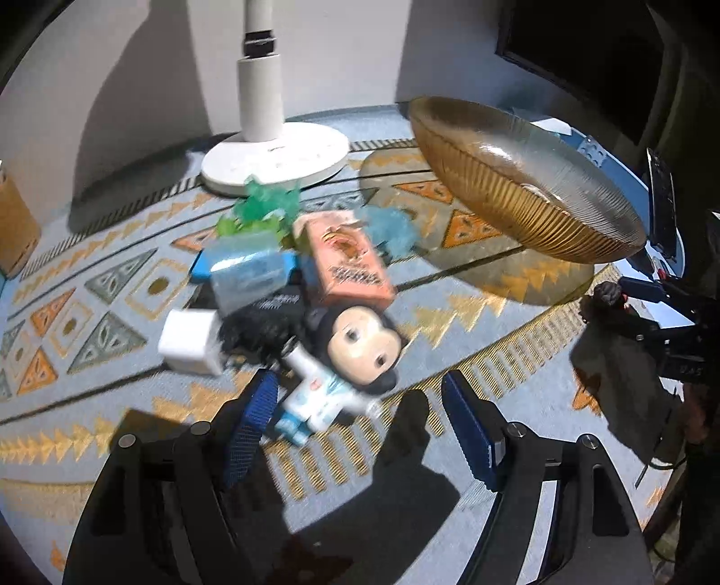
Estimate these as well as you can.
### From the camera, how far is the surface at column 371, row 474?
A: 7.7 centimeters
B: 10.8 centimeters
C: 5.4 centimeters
B

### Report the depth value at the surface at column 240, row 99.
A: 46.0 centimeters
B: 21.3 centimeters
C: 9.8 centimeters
B

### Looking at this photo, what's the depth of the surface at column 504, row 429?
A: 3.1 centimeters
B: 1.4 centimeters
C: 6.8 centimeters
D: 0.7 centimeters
C

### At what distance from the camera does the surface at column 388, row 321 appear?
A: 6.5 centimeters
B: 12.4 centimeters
B

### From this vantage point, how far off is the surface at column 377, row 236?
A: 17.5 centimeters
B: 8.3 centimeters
A

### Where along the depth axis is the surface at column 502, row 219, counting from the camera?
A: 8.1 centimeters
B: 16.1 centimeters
B

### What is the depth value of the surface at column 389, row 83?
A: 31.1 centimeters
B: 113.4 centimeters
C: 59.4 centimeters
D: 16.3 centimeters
A

